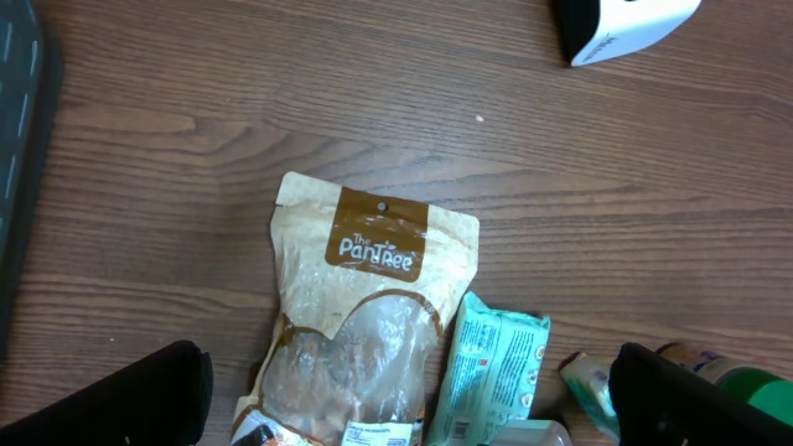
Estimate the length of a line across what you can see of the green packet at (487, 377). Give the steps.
Real size ~ 7.1 cm
Edge pixels: (447, 368), (534, 389)
Apparent size = sqrt((534 - 447)**2 + (389 - 368)**2) = 89 px
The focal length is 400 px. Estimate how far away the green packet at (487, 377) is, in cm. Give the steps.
Depth = focal length * real size / apparent size = 400 * 7.1 / 89 = 31.9 cm
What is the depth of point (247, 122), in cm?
29.8
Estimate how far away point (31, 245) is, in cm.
27.4
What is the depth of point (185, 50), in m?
0.290
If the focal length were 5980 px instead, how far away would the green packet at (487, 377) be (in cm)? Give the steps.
Depth = focal length * real size / apparent size = 5980 * 7.1 / 89 = 477.1 cm
